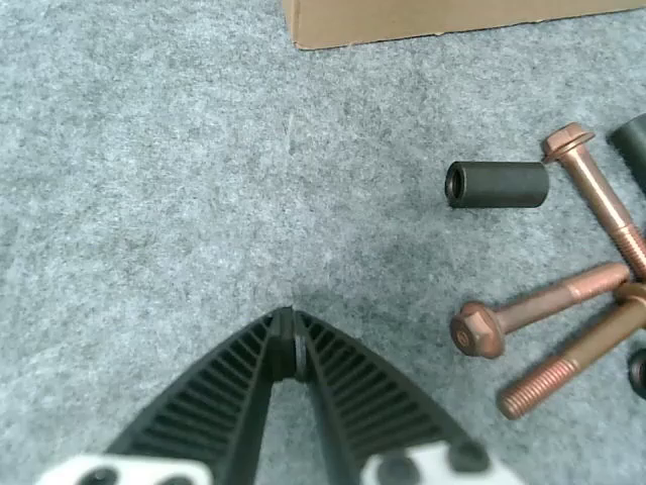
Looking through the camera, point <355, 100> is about 7.6 inches away.
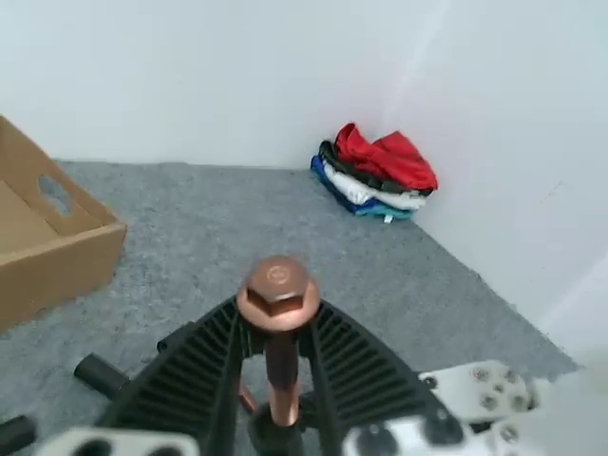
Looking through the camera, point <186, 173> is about 23.0 inches away.
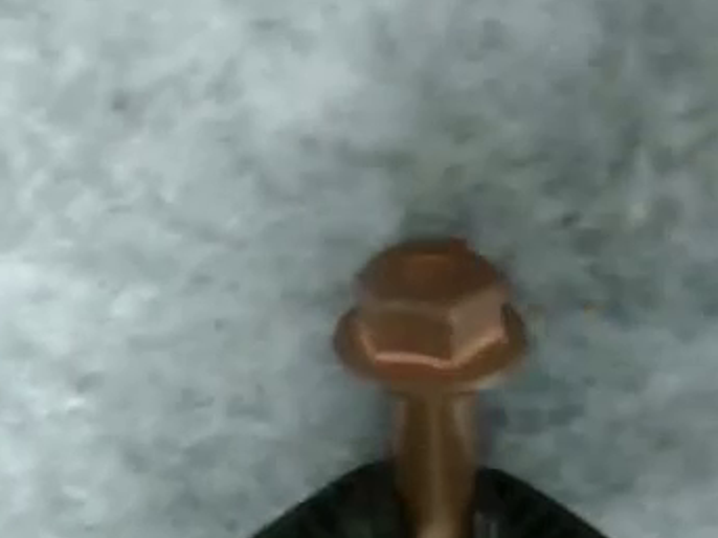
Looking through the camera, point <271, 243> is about 4.3 inches away.
